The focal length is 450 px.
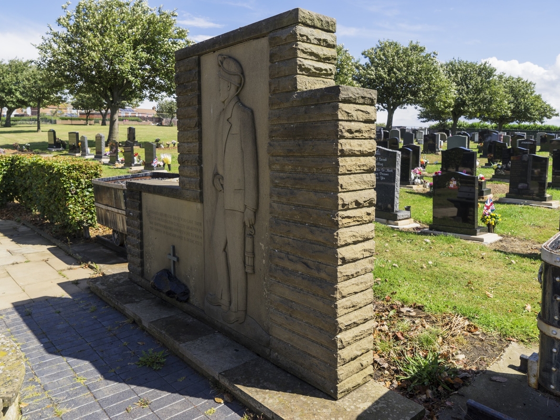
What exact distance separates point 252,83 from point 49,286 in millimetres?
4872

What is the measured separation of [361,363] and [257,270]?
4.10ft

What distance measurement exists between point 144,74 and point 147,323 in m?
27.2

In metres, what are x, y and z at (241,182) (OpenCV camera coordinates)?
(-0.37, -0.26, 4.27)

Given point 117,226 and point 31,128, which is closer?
point 117,226

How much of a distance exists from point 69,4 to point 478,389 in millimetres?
32622

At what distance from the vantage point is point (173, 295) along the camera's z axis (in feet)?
17.8

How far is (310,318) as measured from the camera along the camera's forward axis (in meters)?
3.69

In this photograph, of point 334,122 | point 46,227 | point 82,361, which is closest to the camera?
point 334,122

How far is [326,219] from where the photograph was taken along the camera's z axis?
3.47m

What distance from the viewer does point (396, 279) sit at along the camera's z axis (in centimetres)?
658

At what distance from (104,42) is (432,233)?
24383mm

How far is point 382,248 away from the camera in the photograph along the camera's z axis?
850cm

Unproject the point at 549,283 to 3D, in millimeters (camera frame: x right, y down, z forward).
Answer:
(1543, 423, 2614)

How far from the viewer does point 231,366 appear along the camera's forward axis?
4.10 meters

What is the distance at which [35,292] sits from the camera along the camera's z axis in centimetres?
659

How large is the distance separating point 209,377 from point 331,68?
9.98ft

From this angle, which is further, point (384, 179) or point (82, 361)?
point (384, 179)

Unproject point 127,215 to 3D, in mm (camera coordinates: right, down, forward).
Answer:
(-2300, 84, 6725)

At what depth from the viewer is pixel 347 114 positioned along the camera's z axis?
3.39 metres

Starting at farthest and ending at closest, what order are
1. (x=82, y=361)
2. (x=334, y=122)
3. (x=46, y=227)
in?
(x=46, y=227), (x=82, y=361), (x=334, y=122)

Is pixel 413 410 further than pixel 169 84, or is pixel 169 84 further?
pixel 169 84

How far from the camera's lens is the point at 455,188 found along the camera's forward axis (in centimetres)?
984
